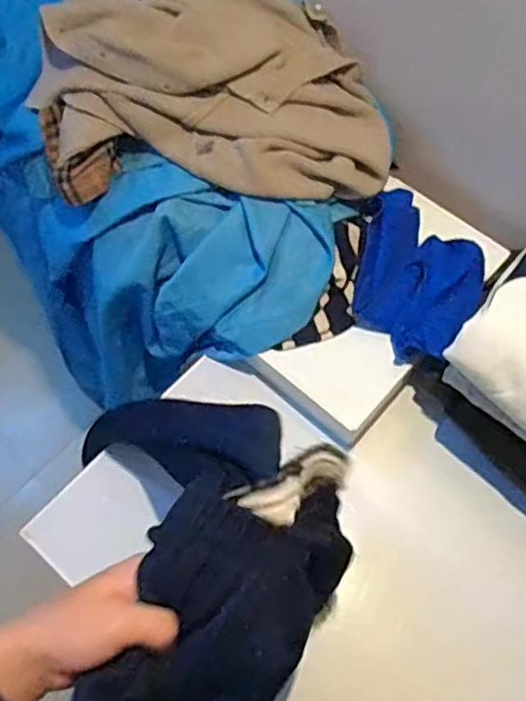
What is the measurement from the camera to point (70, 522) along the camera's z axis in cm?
70.1

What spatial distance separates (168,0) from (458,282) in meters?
0.436

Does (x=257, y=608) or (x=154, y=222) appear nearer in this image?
(x=257, y=608)

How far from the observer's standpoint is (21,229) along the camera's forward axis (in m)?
0.888

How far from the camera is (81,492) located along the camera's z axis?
2.331 feet

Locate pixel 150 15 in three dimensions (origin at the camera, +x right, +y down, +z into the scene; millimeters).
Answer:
(-120, -359, 690)

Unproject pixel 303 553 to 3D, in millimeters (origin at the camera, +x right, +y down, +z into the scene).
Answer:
(27, 133, 431)

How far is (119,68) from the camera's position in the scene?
0.687m

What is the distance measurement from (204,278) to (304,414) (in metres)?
0.187

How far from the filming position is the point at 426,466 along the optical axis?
2.558 feet

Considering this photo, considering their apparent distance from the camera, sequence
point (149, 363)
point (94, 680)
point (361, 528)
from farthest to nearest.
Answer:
point (149, 363) > point (361, 528) > point (94, 680)

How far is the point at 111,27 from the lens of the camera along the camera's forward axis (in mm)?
689

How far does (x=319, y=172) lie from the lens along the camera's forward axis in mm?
705

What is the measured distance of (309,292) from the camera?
0.696 m

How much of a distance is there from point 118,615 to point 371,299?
0.442 meters

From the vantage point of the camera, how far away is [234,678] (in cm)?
38.9

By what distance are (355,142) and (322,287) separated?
16.8 cm

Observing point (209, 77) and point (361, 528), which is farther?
point (361, 528)

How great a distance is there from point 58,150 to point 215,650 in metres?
0.541

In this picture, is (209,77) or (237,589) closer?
(237,589)

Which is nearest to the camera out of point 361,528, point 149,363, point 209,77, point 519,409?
point 519,409

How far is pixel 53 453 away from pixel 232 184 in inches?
39.52

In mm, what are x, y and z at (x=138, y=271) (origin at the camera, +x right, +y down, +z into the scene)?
(-139, -89, 731)
